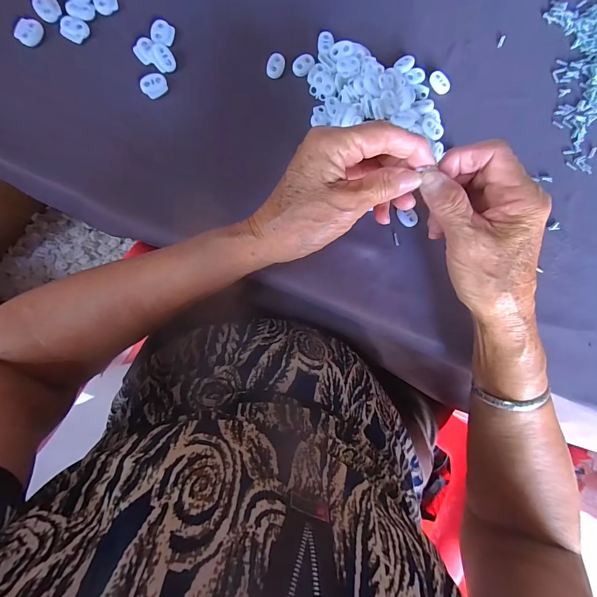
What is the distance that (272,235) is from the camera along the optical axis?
21.3cm

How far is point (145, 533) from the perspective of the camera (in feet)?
0.488

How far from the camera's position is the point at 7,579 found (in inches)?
5.31

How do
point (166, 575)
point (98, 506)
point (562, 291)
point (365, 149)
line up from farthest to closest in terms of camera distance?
1. point (562, 291)
2. point (365, 149)
3. point (98, 506)
4. point (166, 575)

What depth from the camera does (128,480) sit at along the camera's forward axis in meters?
0.172

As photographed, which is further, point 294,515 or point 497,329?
point 497,329

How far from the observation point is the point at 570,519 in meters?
0.263

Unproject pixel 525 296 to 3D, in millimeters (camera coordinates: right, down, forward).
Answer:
(153, -1, 220)

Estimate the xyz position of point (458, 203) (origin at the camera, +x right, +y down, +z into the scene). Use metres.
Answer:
(0.107, -0.063, 0.218)

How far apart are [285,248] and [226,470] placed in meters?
0.139

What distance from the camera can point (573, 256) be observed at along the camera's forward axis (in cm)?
33.2

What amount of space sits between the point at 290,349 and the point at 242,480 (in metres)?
0.133

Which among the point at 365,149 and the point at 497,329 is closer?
the point at 365,149

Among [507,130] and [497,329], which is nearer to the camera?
[497,329]

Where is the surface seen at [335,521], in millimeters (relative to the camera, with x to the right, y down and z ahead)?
(22, 133, 195)

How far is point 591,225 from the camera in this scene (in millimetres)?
341

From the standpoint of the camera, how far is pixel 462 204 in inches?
8.57

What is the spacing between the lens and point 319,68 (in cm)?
31.0

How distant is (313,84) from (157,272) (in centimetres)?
22.8

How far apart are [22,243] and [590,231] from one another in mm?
987

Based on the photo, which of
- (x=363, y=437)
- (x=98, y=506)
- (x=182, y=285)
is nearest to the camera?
(x=98, y=506)

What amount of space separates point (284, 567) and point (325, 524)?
0.037 meters

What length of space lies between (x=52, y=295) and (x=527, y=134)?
0.455m
